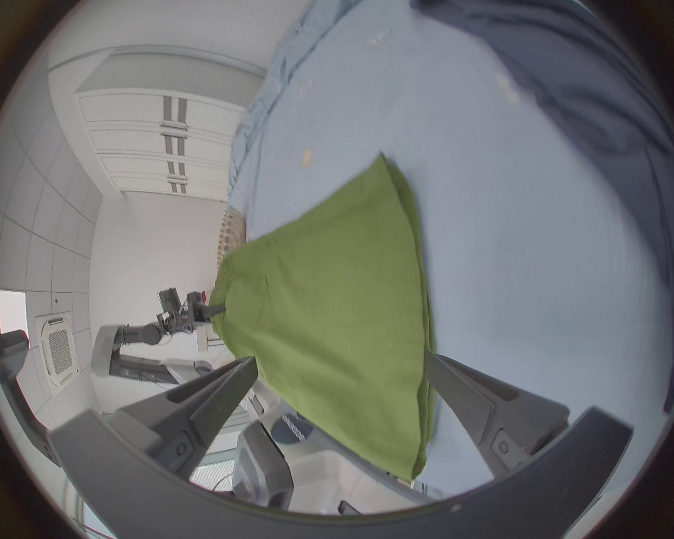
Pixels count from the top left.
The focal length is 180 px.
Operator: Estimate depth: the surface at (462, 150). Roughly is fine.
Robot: 10cm.
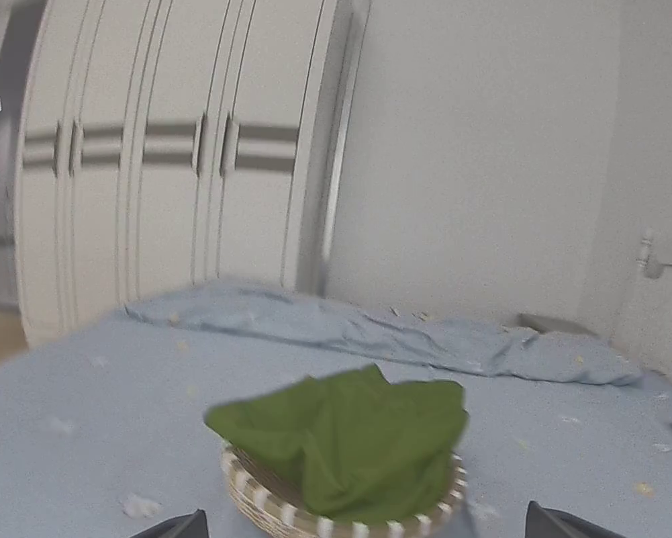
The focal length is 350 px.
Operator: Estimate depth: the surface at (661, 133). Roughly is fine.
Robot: 125cm.
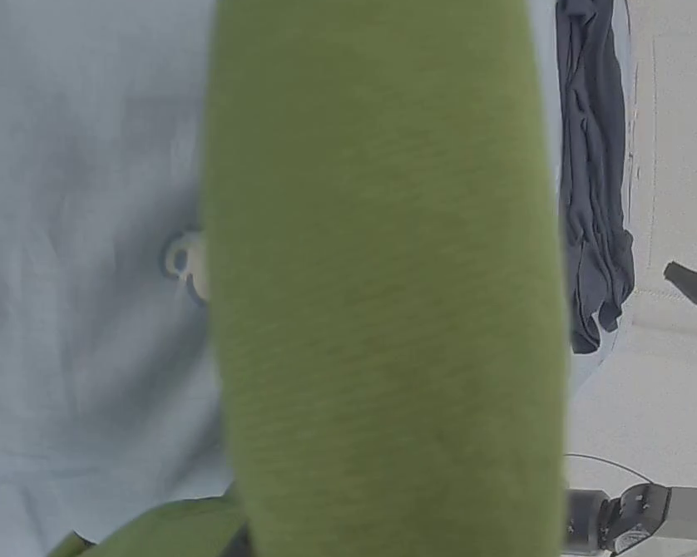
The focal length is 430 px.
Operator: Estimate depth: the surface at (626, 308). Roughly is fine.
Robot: 79cm.
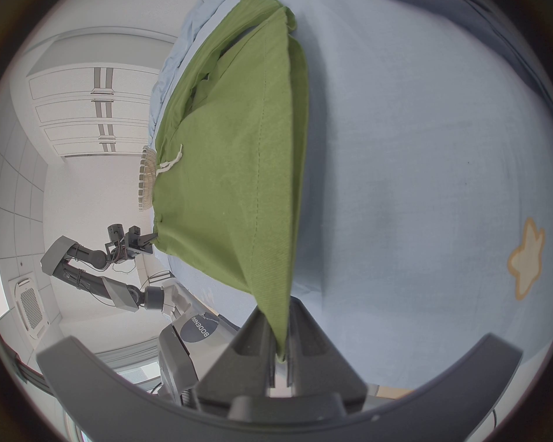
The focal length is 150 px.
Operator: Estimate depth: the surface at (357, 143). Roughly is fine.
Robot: 7cm.
